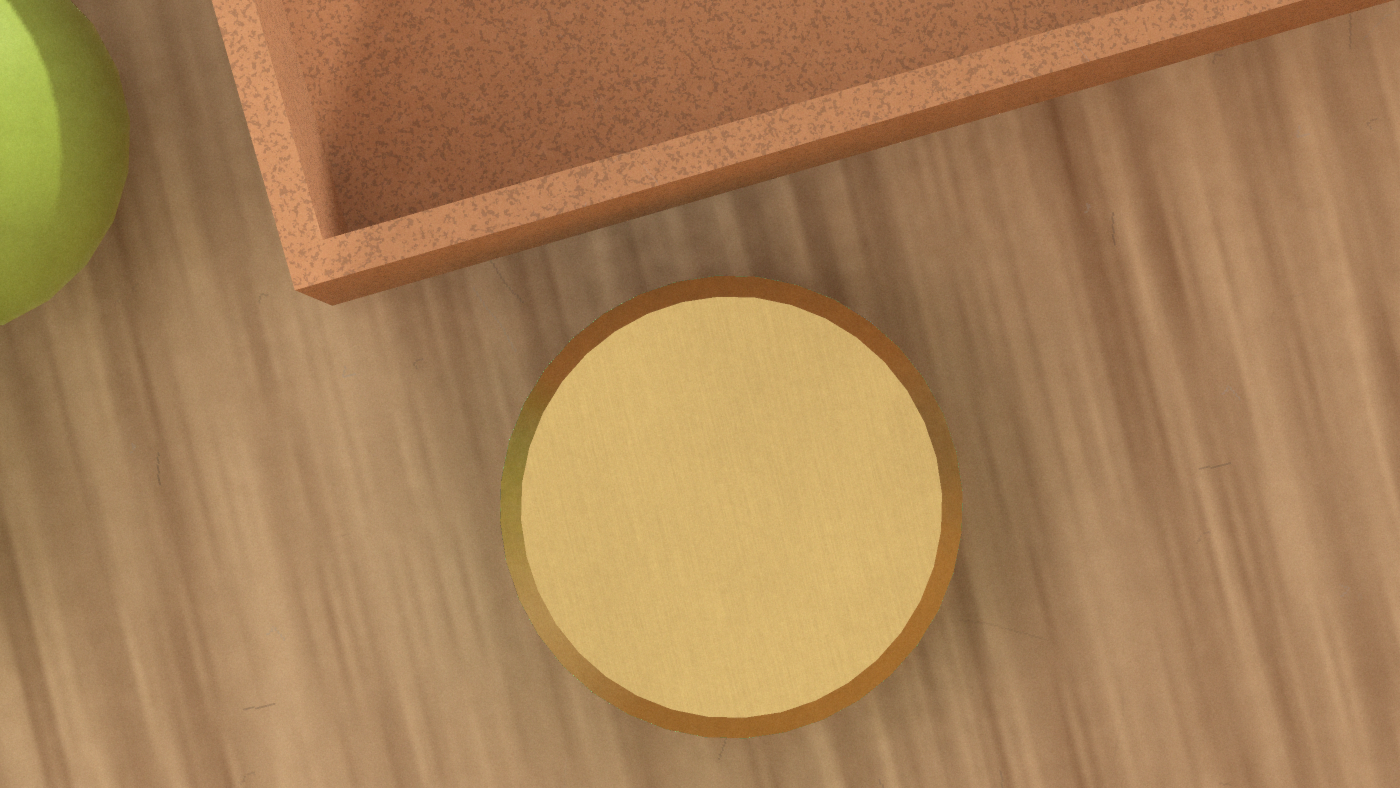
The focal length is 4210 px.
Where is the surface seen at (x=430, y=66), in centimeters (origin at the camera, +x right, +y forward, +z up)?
(-5.1, 80.2, 6.2)

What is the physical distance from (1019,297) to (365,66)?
0.132 metres

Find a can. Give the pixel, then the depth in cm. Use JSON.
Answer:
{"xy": [731, 506], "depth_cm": 76.9}

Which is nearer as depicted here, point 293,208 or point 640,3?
point 293,208

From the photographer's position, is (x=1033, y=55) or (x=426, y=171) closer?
(x=1033, y=55)

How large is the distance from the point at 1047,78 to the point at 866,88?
0.115 feet

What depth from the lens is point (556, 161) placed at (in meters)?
0.802

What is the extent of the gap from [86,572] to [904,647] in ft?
0.520

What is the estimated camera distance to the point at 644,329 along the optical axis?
2.523 feet

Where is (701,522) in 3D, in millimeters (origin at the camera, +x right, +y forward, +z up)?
(0, 769, -23)

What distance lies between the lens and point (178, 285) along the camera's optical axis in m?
0.804

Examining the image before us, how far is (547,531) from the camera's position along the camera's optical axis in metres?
0.769

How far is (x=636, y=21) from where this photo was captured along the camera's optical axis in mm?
802

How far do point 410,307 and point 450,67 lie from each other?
4.6 cm

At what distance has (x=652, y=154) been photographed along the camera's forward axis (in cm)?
73.0

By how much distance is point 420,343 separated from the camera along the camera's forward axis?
804mm

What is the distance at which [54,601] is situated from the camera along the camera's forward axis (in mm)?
803

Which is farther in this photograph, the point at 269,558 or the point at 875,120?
the point at 269,558
